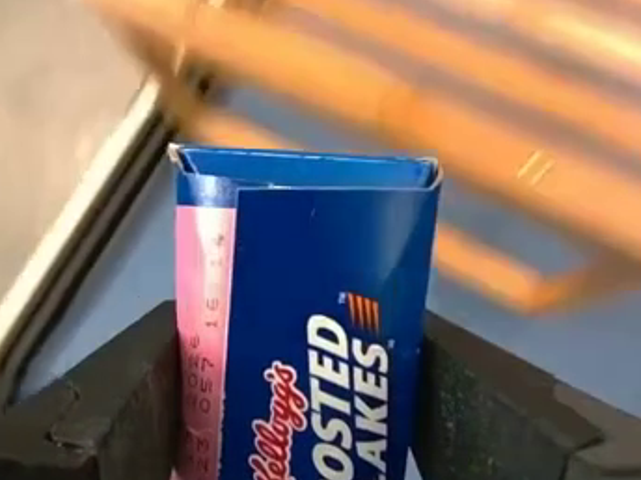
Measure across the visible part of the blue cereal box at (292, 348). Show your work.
True size ≈ 3.4 cm
Endpoints: (181, 347), (418, 350)
Apparent size = √((418 - 181)² + (350 - 347)²) = 237 px
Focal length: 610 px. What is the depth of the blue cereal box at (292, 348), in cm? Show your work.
Distance = focal length × true size / apparent size = 610 × 3.4 / 237 = 8.8 cm
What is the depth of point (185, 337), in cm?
8.9
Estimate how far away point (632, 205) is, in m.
0.191
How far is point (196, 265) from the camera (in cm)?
8.8
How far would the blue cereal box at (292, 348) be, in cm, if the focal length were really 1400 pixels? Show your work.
Distance = focal length × true size / apparent size = 1400 × 3.4 / 237 = 20.1 cm
